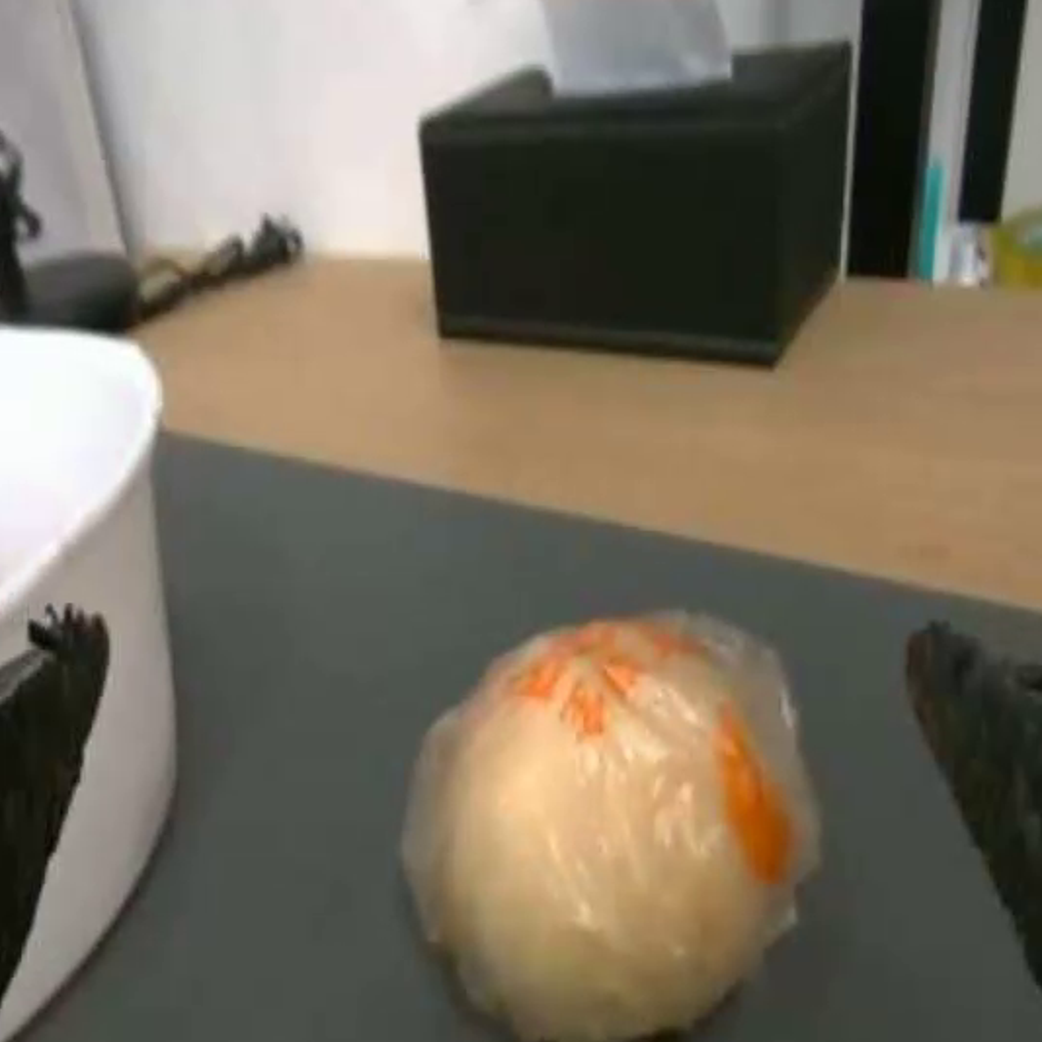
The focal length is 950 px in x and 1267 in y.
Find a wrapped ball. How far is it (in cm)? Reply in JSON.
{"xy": [617, 855], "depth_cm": 19.8}
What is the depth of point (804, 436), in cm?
41.3
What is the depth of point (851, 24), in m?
0.68
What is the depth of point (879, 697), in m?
0.28
